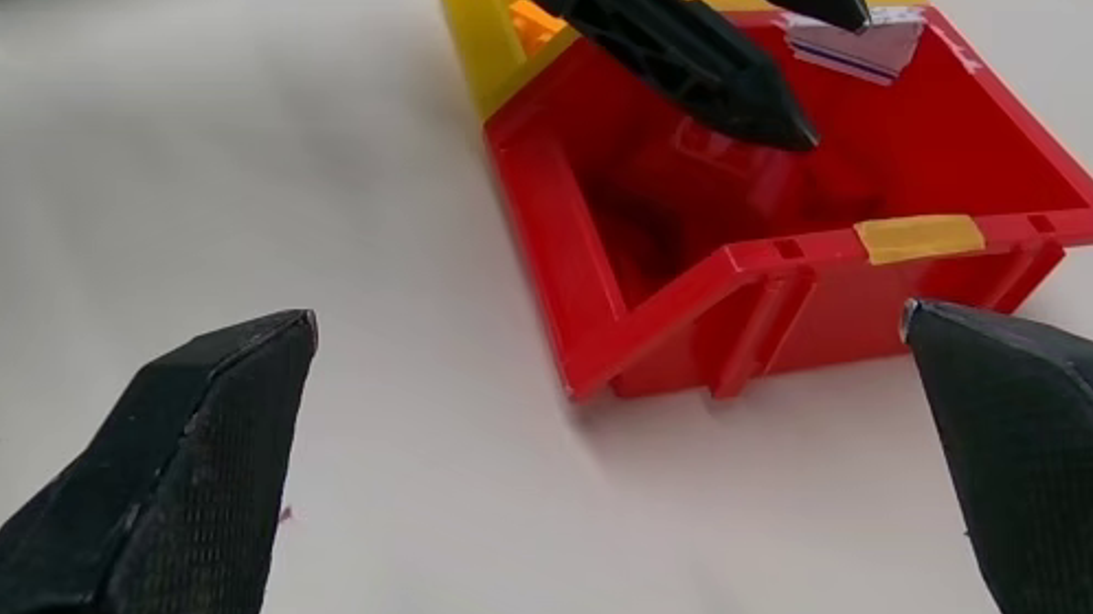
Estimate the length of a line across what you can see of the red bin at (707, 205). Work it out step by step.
Actual size ≈ 17.8 cm
Opposite edges: (523, 254), (1035, 119)
Size in pixels = √((1035 − 523)² + (254 − 119)²) = 529 px
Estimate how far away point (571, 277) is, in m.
0.265
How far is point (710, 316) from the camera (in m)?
0.249
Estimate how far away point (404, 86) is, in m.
0.374
